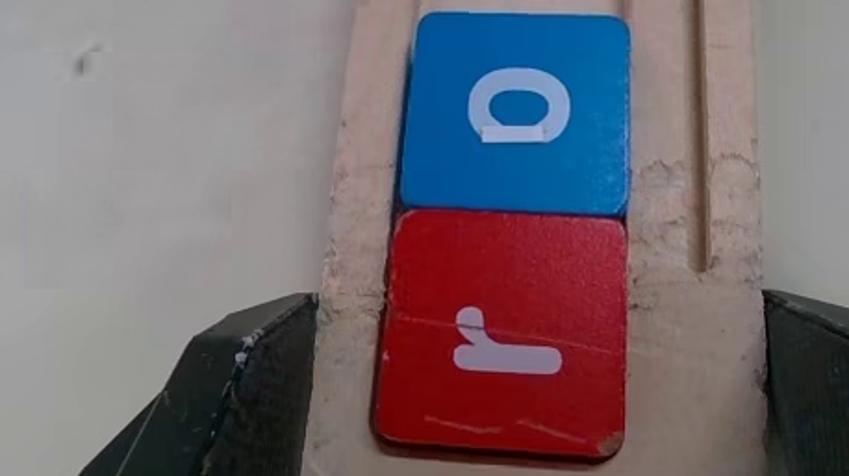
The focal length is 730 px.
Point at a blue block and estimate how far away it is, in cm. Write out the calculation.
Pixel: (519, 97)
Opposite edges: (408, 106), (629, 117)
Span in pixels = √((629 - 408)² + (117 - 106)²) = 221 px
Real span ≈ 3.0 cm
Depth = focal length × real span / span in pixels = 730 × 3.0 / 221 = 9.9 cm
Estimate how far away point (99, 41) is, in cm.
11.4
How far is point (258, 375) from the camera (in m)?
0.078
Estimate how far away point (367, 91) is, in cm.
10.6
